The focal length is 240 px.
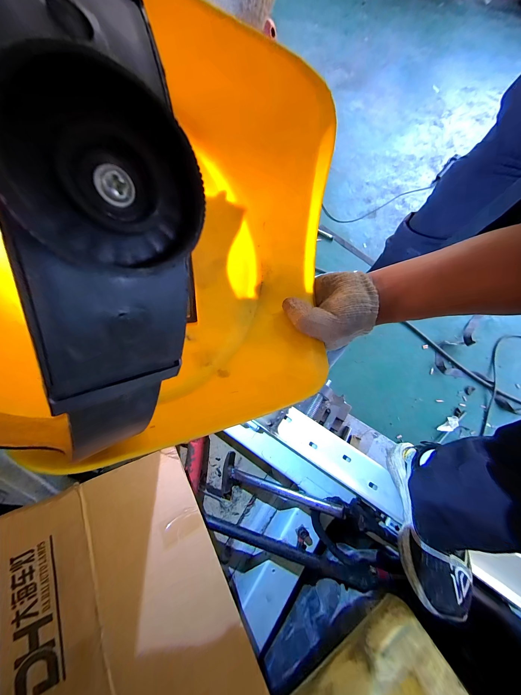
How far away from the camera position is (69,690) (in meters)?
0.298

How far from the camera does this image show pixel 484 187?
420 mm

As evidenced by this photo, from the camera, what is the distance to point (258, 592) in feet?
1.617

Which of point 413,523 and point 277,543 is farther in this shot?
point 277,543

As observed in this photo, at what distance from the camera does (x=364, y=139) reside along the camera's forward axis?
2019 millimetres

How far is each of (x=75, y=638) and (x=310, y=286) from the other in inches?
22.17

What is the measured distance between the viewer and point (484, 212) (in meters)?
0.406

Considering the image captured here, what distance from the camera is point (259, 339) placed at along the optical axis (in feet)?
0.871

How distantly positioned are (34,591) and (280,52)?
0.652m

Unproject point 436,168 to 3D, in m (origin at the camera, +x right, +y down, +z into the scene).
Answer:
(1.412, -1.436, 1.943)

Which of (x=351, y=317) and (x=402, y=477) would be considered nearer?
(x=351, y=317)

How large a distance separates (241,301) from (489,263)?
0.892ft

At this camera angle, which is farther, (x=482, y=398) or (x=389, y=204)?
(x=389, y=204)

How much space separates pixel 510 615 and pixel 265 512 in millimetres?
461

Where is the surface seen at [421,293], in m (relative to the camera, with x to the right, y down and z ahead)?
(0.186, -0.063, 0.278)

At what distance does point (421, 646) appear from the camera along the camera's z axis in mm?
372

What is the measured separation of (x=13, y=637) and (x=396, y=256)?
1.018 metres

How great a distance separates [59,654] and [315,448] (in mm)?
483

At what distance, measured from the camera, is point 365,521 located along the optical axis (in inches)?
19.27

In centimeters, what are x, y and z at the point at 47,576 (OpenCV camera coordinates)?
(-31.7, 33.9, 35.9)

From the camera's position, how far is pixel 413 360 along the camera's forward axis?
163.7 cm

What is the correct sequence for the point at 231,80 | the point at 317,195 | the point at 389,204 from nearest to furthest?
the point at 231,80
the point at 317,195
the point at 389,204

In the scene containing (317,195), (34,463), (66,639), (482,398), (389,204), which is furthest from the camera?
(389,204)
